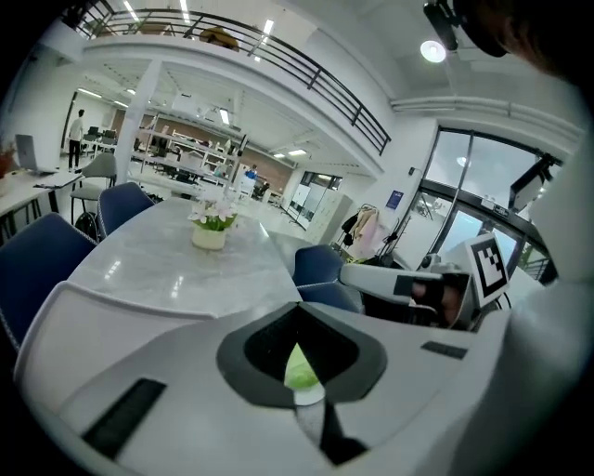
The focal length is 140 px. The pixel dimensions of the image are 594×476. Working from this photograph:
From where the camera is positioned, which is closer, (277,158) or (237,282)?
(237,282)

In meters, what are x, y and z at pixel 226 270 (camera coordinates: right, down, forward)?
(-0.230, 0.116, 0.433)

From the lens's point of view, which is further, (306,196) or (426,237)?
(306,196)

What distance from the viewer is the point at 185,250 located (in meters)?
0.408

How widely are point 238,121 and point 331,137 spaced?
10.185 ft

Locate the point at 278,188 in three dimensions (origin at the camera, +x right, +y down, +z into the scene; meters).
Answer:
(-0.728, -2.008, 5.792)

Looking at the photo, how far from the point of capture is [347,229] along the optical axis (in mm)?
3249

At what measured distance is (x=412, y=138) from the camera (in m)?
2.523

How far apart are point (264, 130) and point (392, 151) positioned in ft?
12.522

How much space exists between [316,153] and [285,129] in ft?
4.375

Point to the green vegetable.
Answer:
(300, 369)

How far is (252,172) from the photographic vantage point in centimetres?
503.1

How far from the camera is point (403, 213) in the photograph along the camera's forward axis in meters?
2.655

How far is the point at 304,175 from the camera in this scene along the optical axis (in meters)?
5.754

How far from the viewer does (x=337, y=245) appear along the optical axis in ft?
12.124

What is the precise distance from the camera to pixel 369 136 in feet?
9.406

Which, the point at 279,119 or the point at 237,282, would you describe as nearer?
the point at 237,282

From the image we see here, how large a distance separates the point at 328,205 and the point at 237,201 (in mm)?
3051
